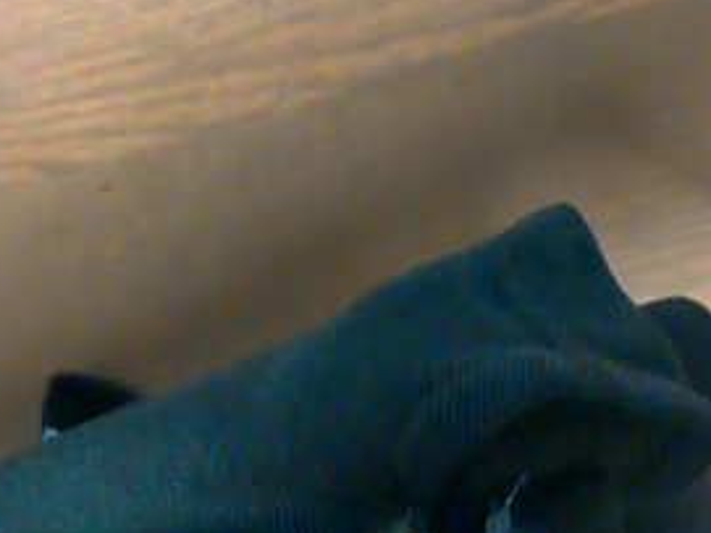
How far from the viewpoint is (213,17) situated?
0.54 m

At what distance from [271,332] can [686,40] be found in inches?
11.25

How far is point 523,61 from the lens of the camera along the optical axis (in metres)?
0.48

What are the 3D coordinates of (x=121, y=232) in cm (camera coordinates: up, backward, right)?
(2.1, -53.3, -13.9)

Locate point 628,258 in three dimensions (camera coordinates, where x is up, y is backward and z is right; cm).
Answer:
(0.4, -44.6, 14.8)

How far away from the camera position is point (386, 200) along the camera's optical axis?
489 millimetres

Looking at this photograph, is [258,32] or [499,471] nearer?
[499,471]

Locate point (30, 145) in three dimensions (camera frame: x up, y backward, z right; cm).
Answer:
(7.7, -56.1, -20.3)

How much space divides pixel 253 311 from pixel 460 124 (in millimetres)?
160

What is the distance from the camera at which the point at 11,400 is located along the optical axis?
536 millimetres

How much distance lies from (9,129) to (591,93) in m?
0.37

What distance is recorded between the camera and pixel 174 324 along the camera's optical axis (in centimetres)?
51.4

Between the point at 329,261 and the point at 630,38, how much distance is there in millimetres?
213

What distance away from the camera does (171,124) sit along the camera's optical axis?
1.756ft

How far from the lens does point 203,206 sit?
52.1 cm

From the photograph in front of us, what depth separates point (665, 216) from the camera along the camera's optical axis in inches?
17.48

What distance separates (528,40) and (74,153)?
28.8 centimetres

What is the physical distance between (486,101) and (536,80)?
0.03 m

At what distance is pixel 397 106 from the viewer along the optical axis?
496 mm
